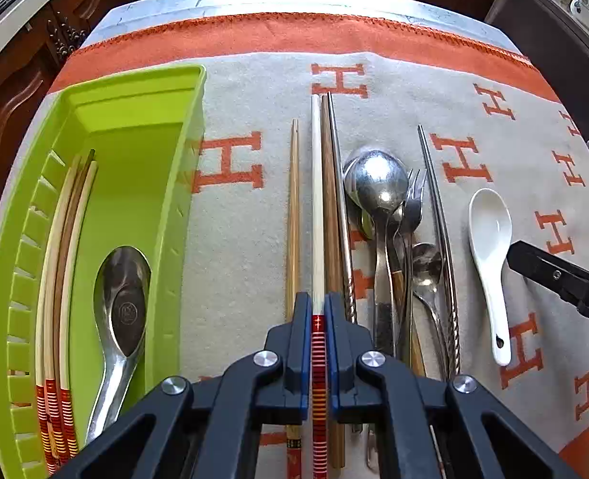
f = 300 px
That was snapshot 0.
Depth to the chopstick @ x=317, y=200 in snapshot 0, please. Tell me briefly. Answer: About 17 centimetres.
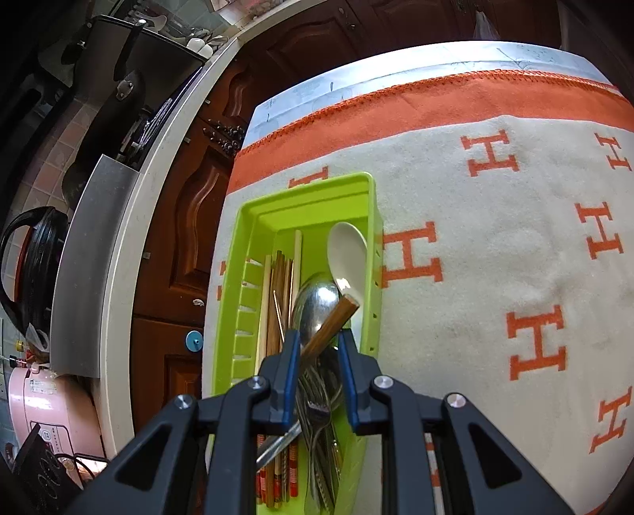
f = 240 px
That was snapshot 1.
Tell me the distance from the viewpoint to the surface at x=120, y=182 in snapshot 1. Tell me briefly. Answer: Close to 29 centimetres.
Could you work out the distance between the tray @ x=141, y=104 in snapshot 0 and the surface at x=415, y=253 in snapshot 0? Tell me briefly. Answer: ~20 centimetres
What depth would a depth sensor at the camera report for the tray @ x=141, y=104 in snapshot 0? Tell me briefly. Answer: Somewhere near 17 centimetres.
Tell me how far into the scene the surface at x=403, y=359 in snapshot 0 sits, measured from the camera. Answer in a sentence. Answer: Its depth is about 14 centimetres.
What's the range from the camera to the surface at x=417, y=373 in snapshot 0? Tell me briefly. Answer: 13 centimetres, roughly.
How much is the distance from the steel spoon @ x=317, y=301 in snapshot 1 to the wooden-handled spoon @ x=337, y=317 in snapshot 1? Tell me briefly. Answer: Best guess: 6 centimetres.
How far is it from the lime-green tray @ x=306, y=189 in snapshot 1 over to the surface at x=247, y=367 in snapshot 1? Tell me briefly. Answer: Around 15 centimetres, point to point.
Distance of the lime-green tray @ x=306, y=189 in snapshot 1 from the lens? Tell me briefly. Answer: 17 centimetres or so.
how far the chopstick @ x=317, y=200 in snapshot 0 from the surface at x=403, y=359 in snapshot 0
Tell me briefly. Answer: approx 10 centimetres
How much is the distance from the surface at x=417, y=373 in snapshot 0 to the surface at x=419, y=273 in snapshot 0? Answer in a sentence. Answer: The distance is about 6 centimetres.
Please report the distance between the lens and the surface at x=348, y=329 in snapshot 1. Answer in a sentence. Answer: I'd say 12 centimetres.
